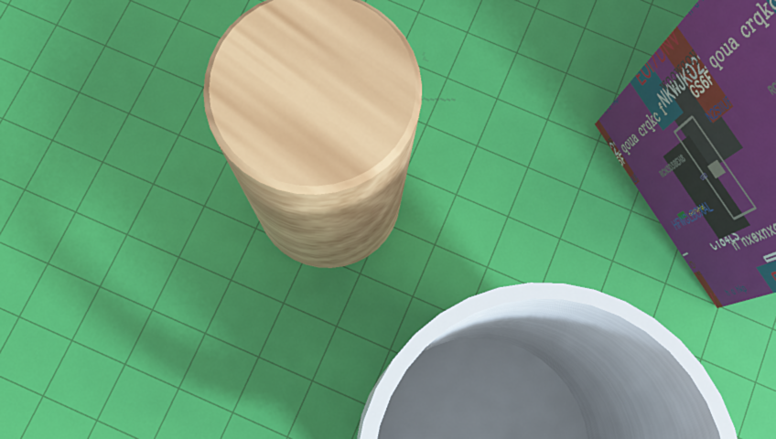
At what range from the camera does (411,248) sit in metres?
0.248

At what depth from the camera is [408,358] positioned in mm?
148

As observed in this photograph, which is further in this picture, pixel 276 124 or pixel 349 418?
pixel 349 418

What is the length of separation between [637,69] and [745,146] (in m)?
0.079

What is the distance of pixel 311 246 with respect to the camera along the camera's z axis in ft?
0.697

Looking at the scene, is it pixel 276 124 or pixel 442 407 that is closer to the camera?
pixel 276 124

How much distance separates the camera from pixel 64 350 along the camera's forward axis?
238 millimetres

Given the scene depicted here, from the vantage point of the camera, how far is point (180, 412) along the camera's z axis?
235 millimetres

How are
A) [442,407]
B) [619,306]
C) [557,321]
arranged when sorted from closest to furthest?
[619,306], [557,321], [442,407]

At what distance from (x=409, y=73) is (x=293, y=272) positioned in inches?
3.87

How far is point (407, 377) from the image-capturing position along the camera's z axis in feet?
0.772

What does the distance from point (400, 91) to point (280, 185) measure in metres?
0.031

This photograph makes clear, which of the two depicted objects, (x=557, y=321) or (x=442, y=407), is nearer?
(x=557, y=321)

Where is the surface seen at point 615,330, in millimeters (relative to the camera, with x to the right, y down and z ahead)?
(45, 22, 162)

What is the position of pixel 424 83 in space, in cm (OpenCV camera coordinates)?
(1.2, -4.3, 26.0)

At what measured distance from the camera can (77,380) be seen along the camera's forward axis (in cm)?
23.6

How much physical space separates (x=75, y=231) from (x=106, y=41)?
62 mm

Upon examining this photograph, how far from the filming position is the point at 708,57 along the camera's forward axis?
18.6 cm

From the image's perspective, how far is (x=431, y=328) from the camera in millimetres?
149

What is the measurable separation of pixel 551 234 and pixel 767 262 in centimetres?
6.4

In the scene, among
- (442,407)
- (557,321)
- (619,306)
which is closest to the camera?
(619,306)

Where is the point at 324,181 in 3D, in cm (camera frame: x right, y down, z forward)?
(-1.2, -0.7, 15.9)

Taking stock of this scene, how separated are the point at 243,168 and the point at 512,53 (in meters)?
0.132
